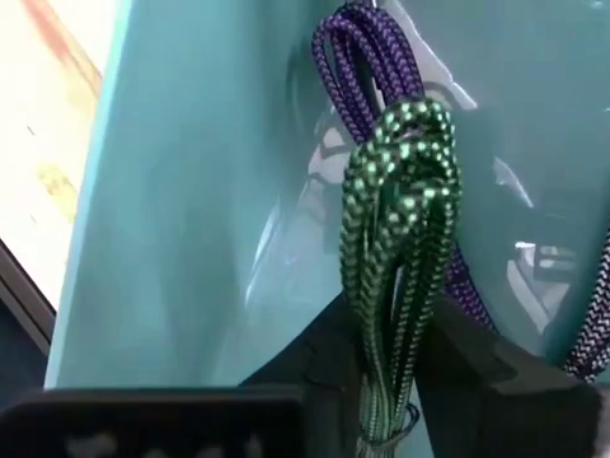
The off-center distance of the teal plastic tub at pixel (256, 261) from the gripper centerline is 4.8 centimeters left.
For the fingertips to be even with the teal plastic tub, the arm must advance 5.3 centimeters.
